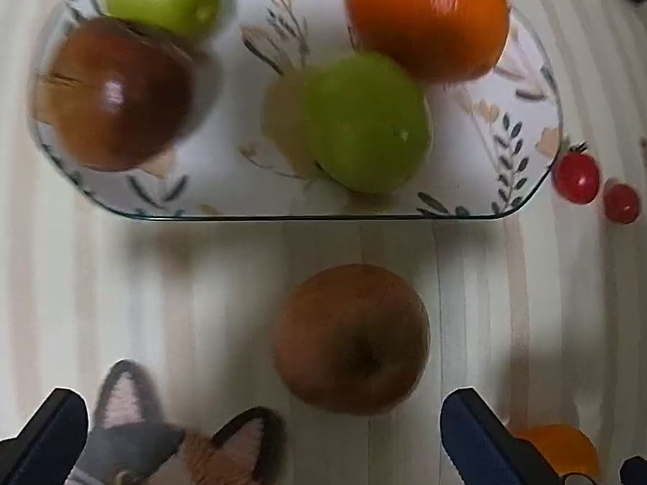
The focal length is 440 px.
<question>Estimate the brown apple's real width, not how big it looks in the image. Give it in mm.</question>
<answer>58</answer>
<question>how far away is the brown apple from the camera in this shot
Give it in mm.</question>
<answer>144</answer>
<question>Quick one: depth of the plate (mm)?</question>
<answer>187</answer>
